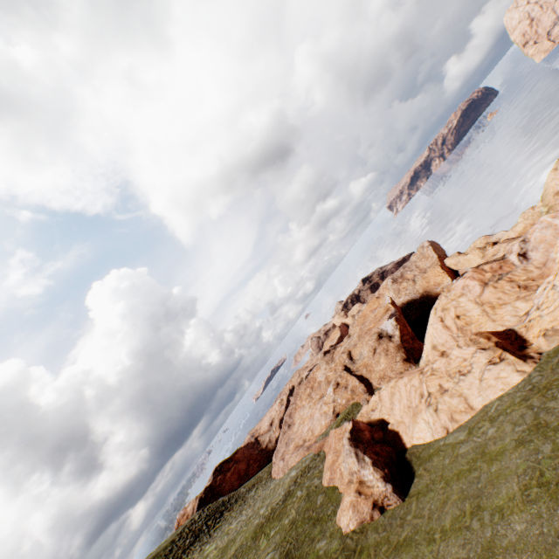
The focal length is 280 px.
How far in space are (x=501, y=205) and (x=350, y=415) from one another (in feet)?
206

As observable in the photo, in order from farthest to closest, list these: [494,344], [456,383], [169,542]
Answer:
[169,542], [456,383], [494,344]

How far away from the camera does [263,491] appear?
134ft

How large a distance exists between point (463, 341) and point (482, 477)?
1020 cm

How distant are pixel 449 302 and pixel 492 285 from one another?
3772 mm

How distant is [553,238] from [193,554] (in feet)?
180

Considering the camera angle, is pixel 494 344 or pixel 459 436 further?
pixel 494 344

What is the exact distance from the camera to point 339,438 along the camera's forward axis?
2883 cm

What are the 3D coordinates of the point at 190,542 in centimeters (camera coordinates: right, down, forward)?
(-1271, 3775, 4006)

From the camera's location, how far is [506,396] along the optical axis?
51.8ft

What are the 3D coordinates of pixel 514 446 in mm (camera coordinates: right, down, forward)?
(10087, 7167, 11977)

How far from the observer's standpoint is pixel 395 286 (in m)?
73.5

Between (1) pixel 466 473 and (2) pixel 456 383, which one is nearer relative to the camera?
(1) pixel 466 473

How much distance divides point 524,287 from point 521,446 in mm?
16066

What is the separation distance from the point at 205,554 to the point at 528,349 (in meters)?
42.5

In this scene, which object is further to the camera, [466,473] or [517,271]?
[517,271]

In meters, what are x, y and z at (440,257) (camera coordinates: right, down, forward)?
(36.04, -4.98, 62.50)

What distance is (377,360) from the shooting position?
1649 inches

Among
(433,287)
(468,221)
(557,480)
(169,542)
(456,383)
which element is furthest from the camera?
(468,221)

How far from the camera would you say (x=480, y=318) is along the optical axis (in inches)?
949

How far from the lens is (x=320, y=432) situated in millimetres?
40844

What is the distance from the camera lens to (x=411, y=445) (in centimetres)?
2117

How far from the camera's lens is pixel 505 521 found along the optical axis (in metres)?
9.45
